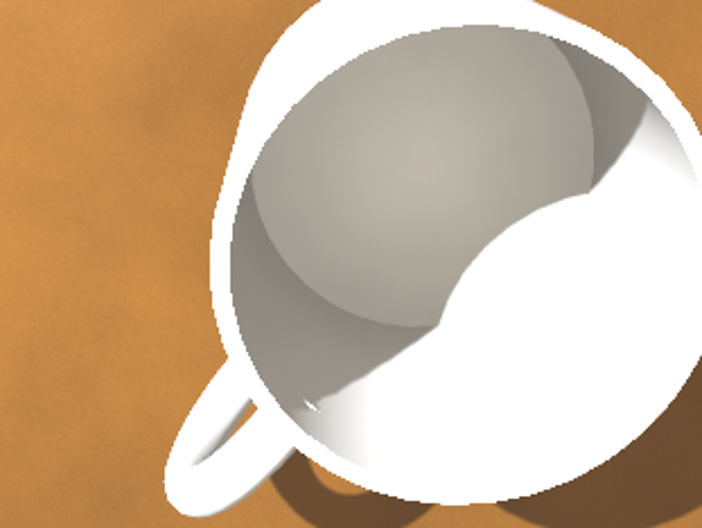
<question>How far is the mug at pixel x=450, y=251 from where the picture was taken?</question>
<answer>289 millimeters or so.</answer>
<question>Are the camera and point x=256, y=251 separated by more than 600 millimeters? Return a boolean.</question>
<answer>False</answer>
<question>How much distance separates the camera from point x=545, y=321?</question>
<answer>Its depth is about 269 millimeters.</answer>
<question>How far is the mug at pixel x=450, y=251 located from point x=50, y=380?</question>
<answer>Roughly 99 millimeters.</answer>
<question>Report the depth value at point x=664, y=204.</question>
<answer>That's 227 millimeters.</answer>
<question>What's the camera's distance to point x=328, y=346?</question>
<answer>It's about 260 millimeters away.</answer>
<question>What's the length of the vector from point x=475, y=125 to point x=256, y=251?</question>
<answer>The distance is about 59 millimeters.</answer>
